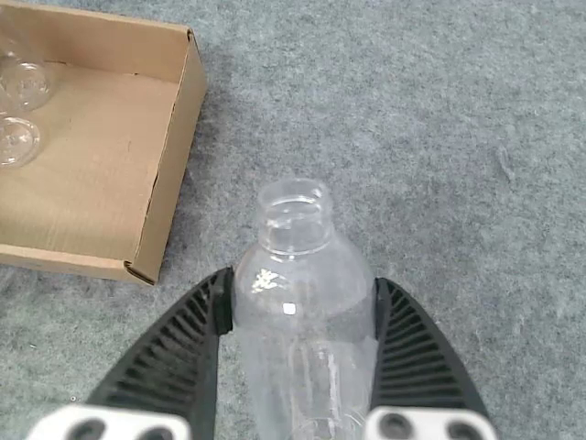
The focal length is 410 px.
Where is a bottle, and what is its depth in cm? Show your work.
Location: (304, 302)
Opposite edges: (234, 311), (374, 307)
Span in pixels = √((374 - 234)² + (311 - 307)²) = 140 px
Actual span ≈ 4.4 cm
Distance from the camera = focal length × actual span / span in pixels = 410 × 4.4 / 140 = 12.9 cm
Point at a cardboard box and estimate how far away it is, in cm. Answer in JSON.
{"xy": [88, 210], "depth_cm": 27.5}
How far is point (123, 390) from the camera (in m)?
0.08
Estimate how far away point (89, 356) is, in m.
0.25
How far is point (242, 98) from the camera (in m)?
0.31
